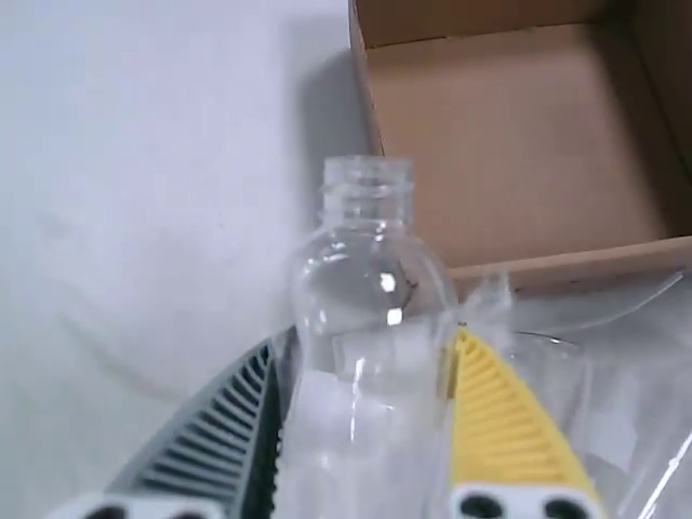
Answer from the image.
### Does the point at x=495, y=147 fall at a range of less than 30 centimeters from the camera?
Yes.

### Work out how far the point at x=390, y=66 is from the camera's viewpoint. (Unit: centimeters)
27.4 centimeters.

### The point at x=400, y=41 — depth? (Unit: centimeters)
27.6 centimeters.

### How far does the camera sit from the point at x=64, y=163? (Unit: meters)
0.264 meters.

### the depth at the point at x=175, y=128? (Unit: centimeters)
26.8 centimeters.

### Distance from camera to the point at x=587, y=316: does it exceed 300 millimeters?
No.

